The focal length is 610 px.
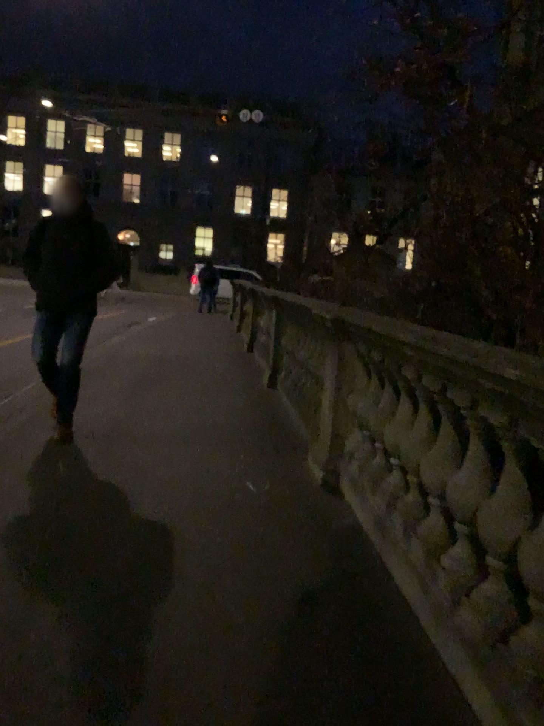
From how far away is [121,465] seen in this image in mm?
3889

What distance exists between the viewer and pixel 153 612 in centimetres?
226

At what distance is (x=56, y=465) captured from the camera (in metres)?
3.80

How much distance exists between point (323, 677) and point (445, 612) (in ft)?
1.66

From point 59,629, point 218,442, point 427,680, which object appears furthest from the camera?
point 218,442

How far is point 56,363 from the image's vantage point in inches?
172

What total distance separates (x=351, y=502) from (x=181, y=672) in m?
1.53

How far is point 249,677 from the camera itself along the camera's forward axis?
1.92 meters

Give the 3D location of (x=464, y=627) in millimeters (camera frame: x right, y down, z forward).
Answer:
(625, 876, 1962)

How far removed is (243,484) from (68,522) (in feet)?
3.48

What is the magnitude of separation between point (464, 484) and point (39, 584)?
1687 millimetres

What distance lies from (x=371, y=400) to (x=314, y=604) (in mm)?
1350

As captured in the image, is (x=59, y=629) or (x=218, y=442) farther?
(x=218, y=442)

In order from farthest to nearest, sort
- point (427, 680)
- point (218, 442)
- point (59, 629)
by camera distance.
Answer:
point (218, 442), point (59, 629), point (427, 680)

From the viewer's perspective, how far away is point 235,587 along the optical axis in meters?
2.47

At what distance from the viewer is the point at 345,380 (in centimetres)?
387

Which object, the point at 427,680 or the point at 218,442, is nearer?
the point at 427,680

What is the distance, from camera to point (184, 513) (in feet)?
10.4

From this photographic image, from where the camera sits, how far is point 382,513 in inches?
117

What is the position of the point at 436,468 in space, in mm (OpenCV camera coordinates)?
(674, 460, 2479)

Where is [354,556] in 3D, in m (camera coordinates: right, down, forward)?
(0.38, 0.93, 2.81)

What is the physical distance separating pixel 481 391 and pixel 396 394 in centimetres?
123
